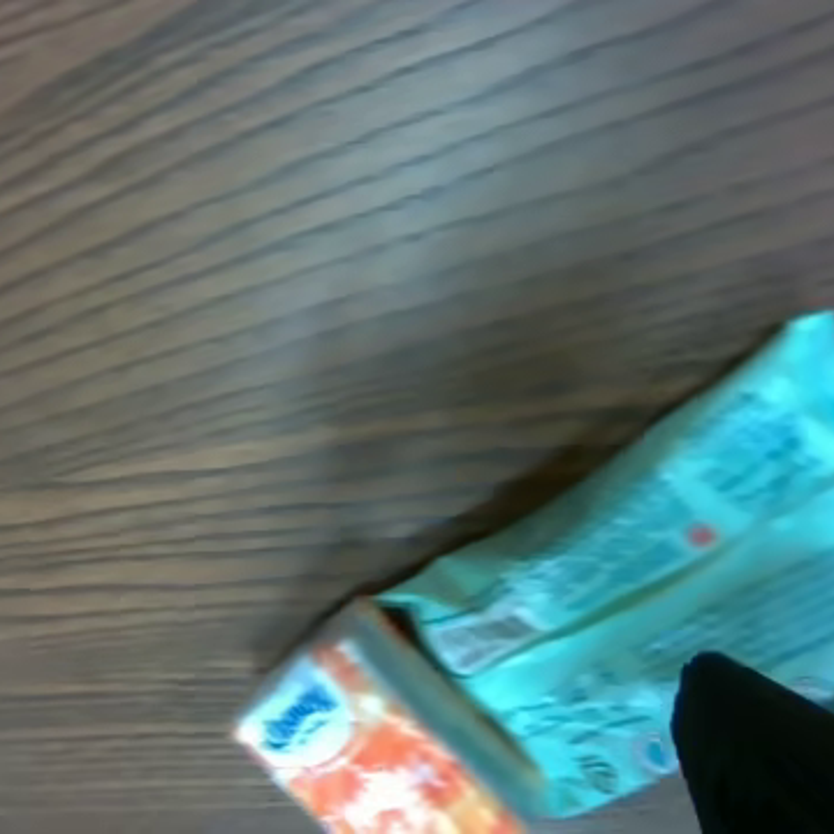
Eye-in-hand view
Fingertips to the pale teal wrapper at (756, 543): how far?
about 124 millimeters

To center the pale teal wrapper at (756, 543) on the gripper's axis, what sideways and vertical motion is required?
right: 98 millimeters and down: 26 millimeters

